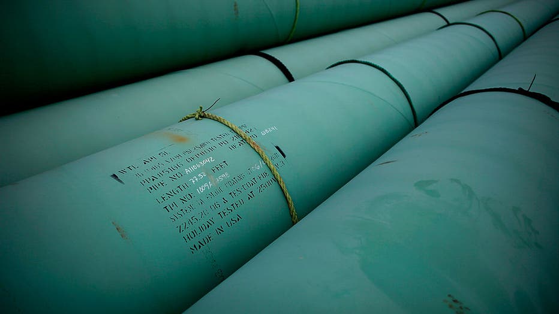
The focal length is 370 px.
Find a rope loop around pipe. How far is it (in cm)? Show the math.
Pixel: (255, 147)
Opposite edges: (201, 106), (297, 222)
Apparent size = √((297 − 201)² + (222 − 106)²) = 151 px
Physical size ≈ 68.5 cm
Distance = focal length × physical size ÷ apparent size = 370 × 68.5 ÷ 151 = 167.8 cm
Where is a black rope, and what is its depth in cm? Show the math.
Pixel: (388, 75)
Opposite edges: (344, 60), (416, 114)
Apparent size = √((416 − 344)² + (114 − 60)²) = 90 px
Physical size ≈ 61.7 cm
Distance = focal length × physical size ÷ apparent size = 370 × 61.7 ÷ 90 = 253.7 cm
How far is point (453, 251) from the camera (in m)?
1.237
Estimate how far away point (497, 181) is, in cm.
148.9
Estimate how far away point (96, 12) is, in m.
2.226
